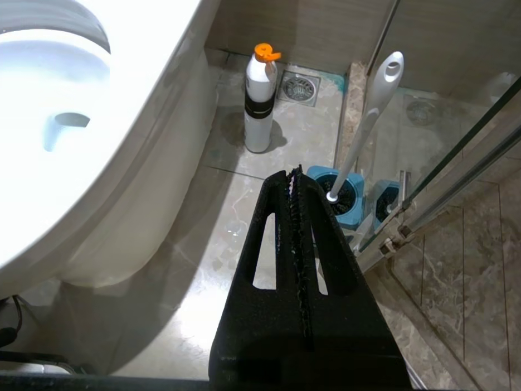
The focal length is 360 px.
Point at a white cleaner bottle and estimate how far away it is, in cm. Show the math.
Pixel: (261, 73)
Edge pixels: (244, 95), (274, 99)
Span in pixels = √((274 - 244)² + (99 - 95)²) = 30 px
True span ≈ 5.5 cm
Distance from the camera = focal length × true span / span in pixels = 360 × 5.5 / 30 = 66.0 cm
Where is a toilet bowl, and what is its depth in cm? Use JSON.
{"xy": [55, 90], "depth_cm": 55.9}
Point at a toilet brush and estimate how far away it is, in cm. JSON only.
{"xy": [342, 184], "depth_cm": 58.6}
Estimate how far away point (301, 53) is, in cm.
88.6
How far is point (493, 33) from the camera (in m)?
0.703
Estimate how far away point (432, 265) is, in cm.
68.9
